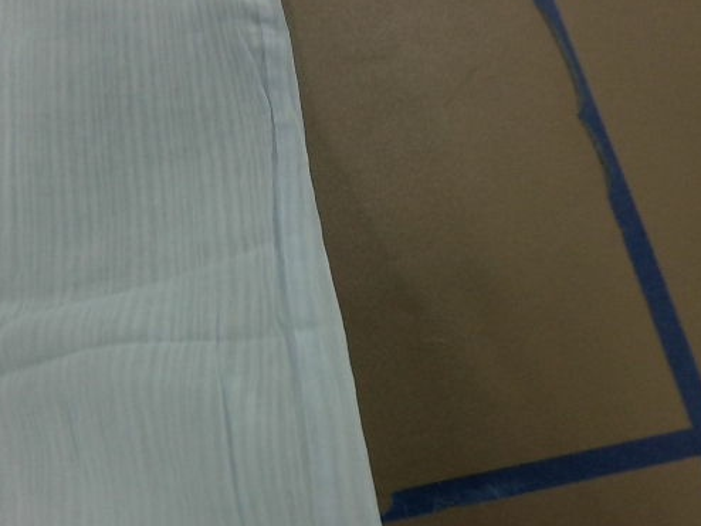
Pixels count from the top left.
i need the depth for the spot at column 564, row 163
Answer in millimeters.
283

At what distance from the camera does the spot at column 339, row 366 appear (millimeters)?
251

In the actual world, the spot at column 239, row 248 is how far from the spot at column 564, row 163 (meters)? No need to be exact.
0.14

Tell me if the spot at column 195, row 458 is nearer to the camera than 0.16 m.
No.

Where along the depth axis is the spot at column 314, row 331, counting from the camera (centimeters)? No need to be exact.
26

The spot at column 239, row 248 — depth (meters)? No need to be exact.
0.27

